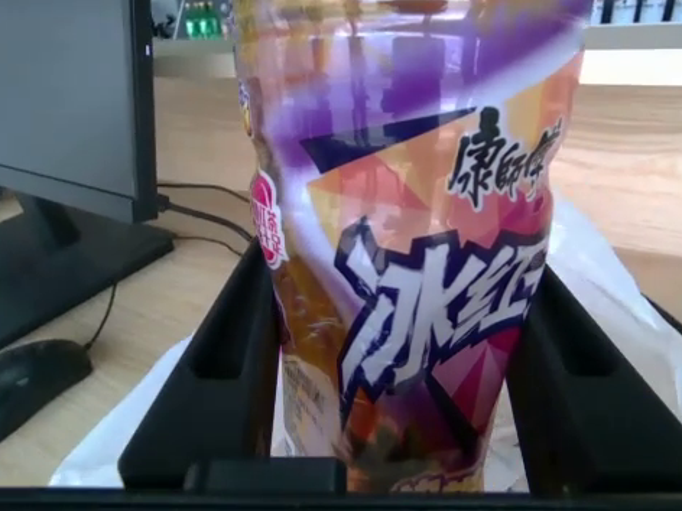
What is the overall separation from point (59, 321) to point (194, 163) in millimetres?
270

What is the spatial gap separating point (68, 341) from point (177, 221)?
20.1 cm

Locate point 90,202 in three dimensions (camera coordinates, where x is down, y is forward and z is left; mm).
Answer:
(-32, 286, 151)

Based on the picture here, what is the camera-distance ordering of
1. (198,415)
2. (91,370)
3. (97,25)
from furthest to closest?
(91,370) → (97,25) → (198,415)

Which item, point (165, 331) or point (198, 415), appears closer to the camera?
point (198, 415)

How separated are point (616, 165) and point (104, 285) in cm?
41.7

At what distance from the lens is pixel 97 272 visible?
0.40m

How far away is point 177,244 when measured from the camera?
1.496 feet

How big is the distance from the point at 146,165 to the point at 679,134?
1.155 feet

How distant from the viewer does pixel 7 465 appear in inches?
9.87

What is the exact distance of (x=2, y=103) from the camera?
0.31 m

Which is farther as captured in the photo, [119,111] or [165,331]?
[165,331]

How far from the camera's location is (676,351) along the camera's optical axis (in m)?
0.17

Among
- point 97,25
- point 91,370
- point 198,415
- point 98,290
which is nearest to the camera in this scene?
point 198,415

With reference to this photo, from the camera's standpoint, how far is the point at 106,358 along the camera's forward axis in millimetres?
320

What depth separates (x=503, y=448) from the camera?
9.00 inches

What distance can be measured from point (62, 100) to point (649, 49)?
0.34m

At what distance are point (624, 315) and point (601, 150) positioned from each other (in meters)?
0.22

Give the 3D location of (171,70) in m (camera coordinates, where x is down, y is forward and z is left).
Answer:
(-0.162, 0.411, 0.148)

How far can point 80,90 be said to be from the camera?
0.872 ft

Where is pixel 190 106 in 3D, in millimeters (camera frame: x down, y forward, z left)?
(-170, 536, 171)

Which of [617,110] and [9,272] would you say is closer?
[617,110]

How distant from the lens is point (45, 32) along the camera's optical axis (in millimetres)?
269
